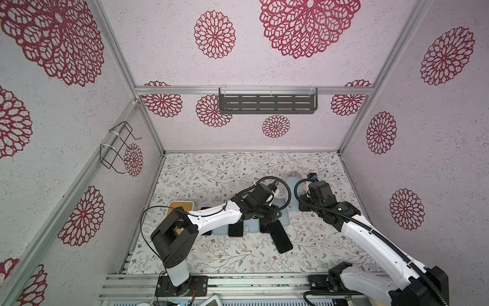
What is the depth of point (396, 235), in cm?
84.9
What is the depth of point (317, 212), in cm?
63.9
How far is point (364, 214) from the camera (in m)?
0.972
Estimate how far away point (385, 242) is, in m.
0.468
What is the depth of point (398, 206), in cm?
83.8
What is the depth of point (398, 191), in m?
0.838
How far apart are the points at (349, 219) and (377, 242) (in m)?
0.081
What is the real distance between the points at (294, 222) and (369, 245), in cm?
46.4
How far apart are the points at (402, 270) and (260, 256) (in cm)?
52.5
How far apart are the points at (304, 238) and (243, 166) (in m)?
0.528
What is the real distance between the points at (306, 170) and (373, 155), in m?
0.348
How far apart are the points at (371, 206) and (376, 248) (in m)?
0.659
